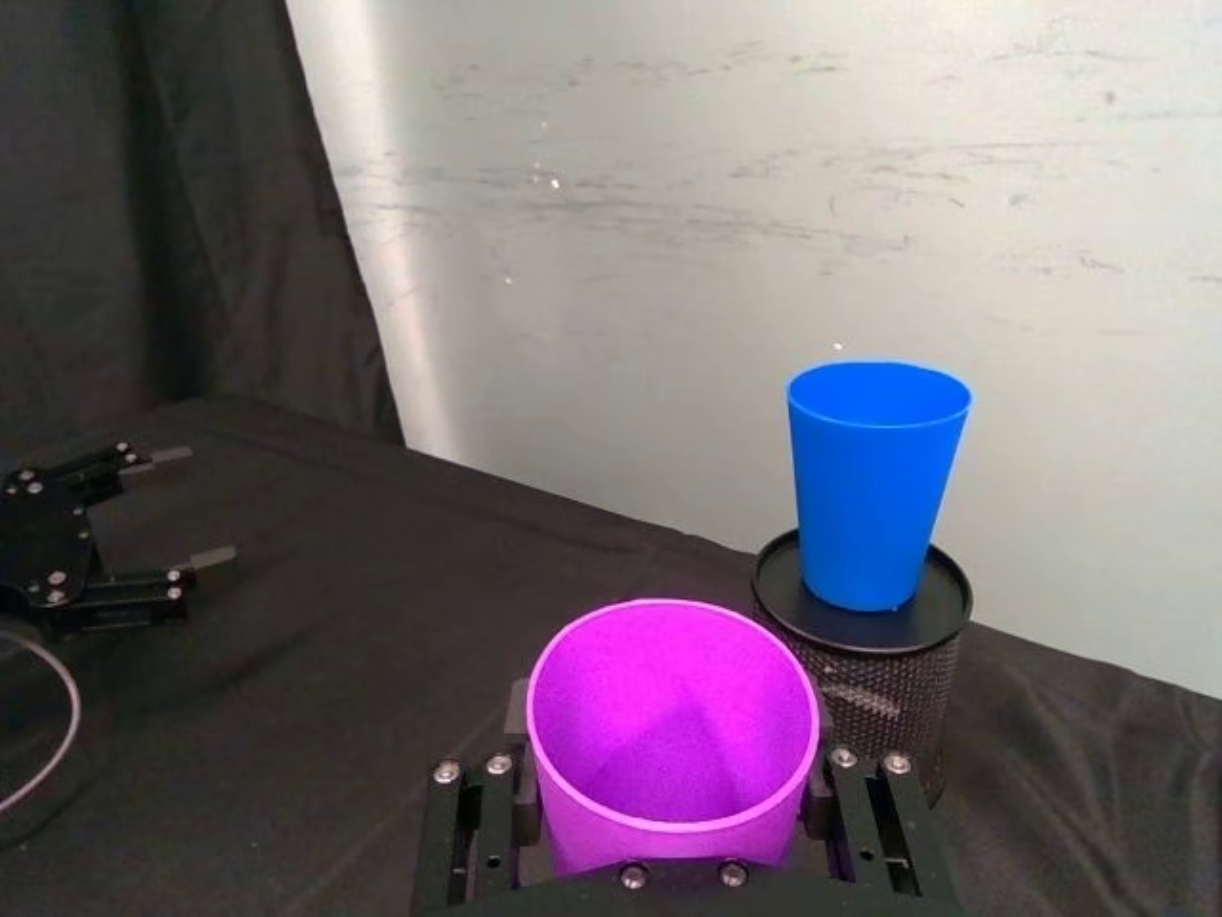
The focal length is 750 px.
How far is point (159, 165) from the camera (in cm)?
75.3
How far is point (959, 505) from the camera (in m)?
0.699
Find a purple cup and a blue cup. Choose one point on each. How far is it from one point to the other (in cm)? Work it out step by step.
Purple cup: pixel (673, 715), depth: about 16.3 cm
Blue cup: pixel (875, 428), depth: about 24.1 cm
Offset across the image: about 9.7 cm
Depth offset = 24.1 - 16.3 = 7.8 cm
Total distance = sqrt(offset across the image^2 + depth offset^2) = sqrt(9.7^2 + 7.8^2) = 12.4 cm
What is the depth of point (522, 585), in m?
0.473
